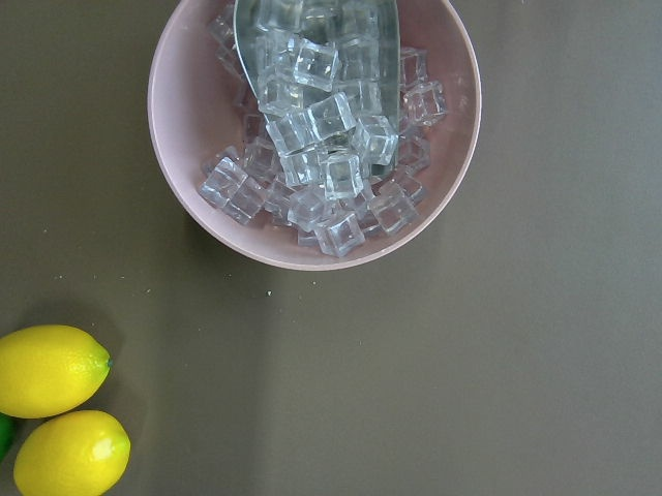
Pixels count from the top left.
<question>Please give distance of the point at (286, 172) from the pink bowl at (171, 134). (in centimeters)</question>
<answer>7.6 centimeters</answer>
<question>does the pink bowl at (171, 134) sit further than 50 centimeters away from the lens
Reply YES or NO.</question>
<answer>NO</answer>
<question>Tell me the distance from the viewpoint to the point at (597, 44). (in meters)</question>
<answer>The depth is 0.370 meters.</answer>
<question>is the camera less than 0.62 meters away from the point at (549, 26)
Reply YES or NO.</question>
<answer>YES</answer>
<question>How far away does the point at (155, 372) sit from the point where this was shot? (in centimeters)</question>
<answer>Close to 39.1 centimeters.</answer>
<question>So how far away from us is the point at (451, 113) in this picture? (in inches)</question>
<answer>12.4 inches.</answer>
